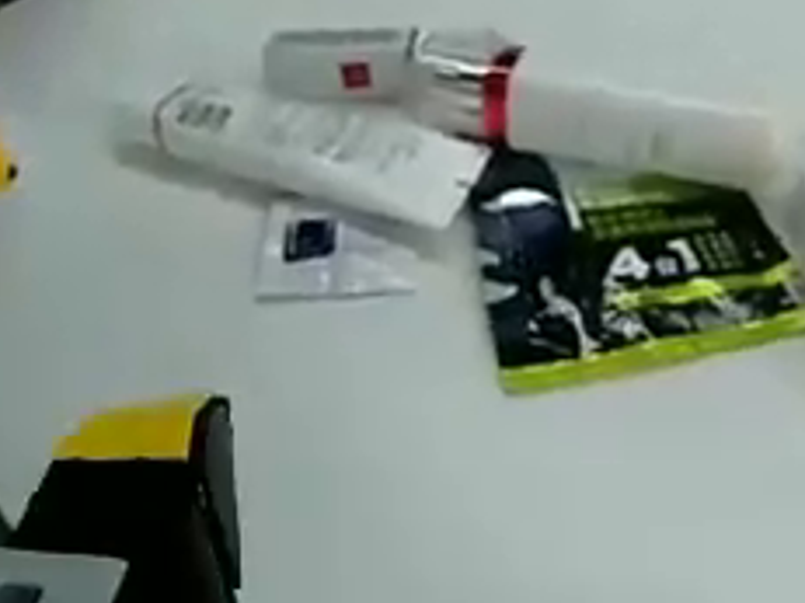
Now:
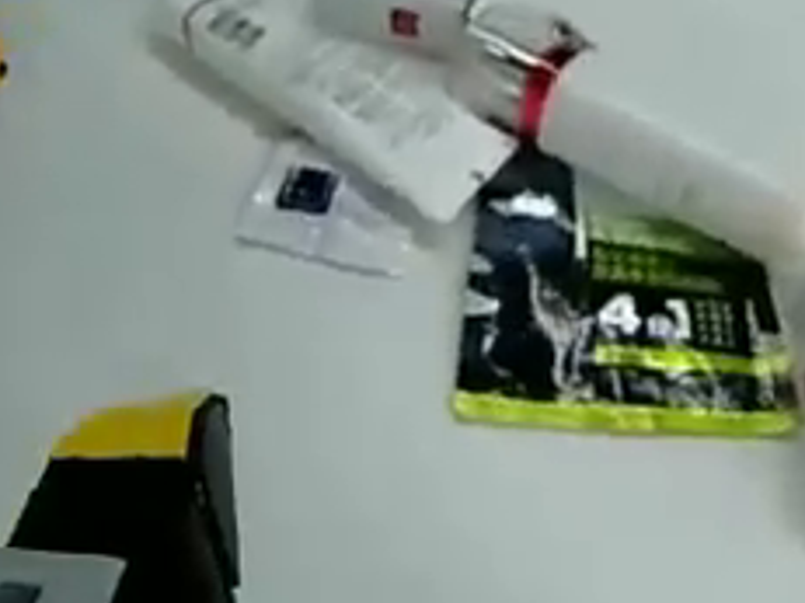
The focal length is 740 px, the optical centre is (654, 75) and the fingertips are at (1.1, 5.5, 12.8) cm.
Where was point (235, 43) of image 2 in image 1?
[206, 127]
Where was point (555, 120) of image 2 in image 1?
[519, 114]
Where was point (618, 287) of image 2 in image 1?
[620, 243]
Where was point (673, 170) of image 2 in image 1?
[638, 127]
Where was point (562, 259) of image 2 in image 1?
[561, 234]
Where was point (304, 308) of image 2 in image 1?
[335, 340]
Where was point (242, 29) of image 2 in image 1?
[209, 113]
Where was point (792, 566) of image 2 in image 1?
out of view
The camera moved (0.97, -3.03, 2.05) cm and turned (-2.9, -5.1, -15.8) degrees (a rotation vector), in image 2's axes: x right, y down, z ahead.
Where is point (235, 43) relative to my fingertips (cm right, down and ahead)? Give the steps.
In image 1: (206, 127)
Lens distortion: too large to triangulate
Depth ≈ 27.9 cm
Right of the camera ≈ -17.9 cm
Down from the camera ≈ -1.4 cm
From the fingertips = (right, down, depth) − fingertips = (-17.9, -1.4, 27.9) − (1.1, 5.5, 12.8) = (-19.0, -6.9, 15.1) cm
Between the fingers? no
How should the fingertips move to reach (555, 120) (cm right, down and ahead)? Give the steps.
In image 1: (519, 114)
Lens distortion: small
With the camera's turn undone = (519, 114) rotated by (2.9, 5.1, 15.8) degrees = (585, 48)
Disparity in y = 48 − 120 = -72 px
Pixels from centre = 48 − 75 = -27 px
Depth = (focal length × move down − pixels from centre × move ahead) ÷ disparity = (740 × (-3.03) − (-27) × 2.05) ÷ (-72) = (-2242.2 − (-55.35)) ÷ (-72) = -2186.85 ÷ (-72) = 30.4 cm
Right of the camera = (x − centre x) × depth ÷ focal length = (555 − 654) × 30.4 ÷ 740 = -4.1 cm
Down from the camera = (y − centre y) × depth ÷ focal length = (120 − 75) × 30.4 ÷ 740 = 1.8 cm
From the fingertips = (right, down, depth) − fingertips = (-4.1, 1.8, 30.4) − (1.1, 5.5, 12.8) = (-5.2, -3.7, 17.6) cm
Between the fingers? no
